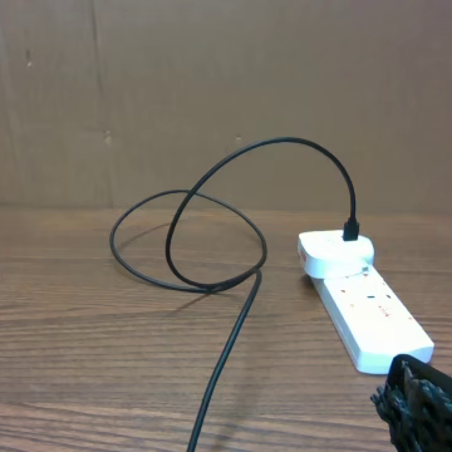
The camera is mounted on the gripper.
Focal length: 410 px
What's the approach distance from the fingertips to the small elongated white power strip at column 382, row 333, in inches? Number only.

7.7

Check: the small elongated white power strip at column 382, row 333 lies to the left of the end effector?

Nope

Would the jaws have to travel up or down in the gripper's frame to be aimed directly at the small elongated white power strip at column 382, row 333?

down

